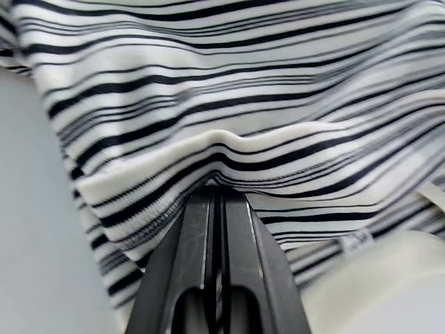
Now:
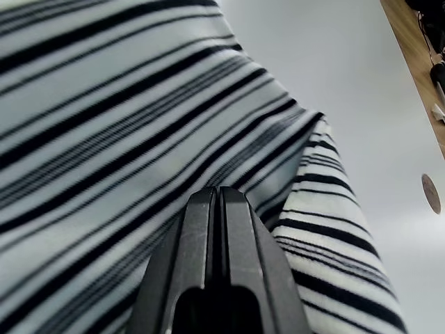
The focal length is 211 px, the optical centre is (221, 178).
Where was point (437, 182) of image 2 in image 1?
out of view
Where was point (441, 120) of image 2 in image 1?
out of view
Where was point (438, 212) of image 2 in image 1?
out of view
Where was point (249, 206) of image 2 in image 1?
on the gripper
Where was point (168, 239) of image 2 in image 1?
on the gripper
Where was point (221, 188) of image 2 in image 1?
on the gripper
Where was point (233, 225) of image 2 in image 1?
on the gripper
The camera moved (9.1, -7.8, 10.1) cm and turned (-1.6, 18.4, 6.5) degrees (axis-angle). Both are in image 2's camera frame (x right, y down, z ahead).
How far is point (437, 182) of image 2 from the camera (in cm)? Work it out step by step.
Match in image 1: out of view, so can't triangulate
Depth by eye ≈ 27.4 cm
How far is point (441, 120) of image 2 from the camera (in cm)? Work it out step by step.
Match in image 1: out of view, so can't triangulate
Depth by eye ≈ 38.6 cm
